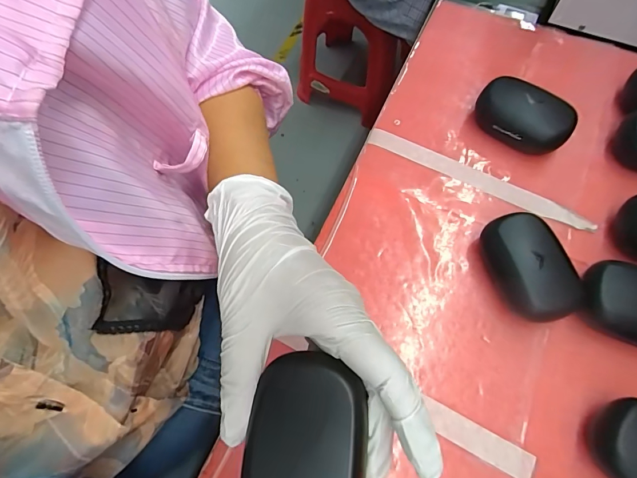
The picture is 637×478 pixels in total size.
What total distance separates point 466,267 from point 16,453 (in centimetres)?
31.2

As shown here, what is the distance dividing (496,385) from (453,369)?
3.2 centimetres

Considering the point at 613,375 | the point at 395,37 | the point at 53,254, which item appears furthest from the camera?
the point at 395,37

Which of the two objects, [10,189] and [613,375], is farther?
[613,375]

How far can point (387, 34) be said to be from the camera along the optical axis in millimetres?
937

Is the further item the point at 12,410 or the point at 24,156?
the point at 12,410

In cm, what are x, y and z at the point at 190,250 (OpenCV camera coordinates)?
(-8.1, 0.7, 23.3)

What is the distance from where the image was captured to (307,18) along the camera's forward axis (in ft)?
3.741

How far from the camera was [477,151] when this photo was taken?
36.2 cm

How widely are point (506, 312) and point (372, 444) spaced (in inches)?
7.04

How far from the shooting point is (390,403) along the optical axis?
0.536 ft

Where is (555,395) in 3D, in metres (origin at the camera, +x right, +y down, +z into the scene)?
(0.175, 0.116, 0.273)

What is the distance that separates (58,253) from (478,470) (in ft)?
0.954

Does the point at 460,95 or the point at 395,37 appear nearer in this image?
the point at 460,95

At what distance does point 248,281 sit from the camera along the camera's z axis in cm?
18.5

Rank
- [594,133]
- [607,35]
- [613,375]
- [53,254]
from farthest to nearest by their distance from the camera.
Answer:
[607,35]
[594,133]
[613,375]
[53,254]

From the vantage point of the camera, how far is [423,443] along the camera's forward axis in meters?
0.160

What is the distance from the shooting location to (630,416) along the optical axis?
24.0 centimetres

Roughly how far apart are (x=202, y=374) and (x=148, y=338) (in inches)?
5.64

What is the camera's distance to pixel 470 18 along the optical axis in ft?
1.429

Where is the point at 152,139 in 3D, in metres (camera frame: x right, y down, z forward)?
(-0.102, -0.061, 0.226)

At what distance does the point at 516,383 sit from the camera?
27.8 cm

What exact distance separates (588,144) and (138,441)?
0.458 meters
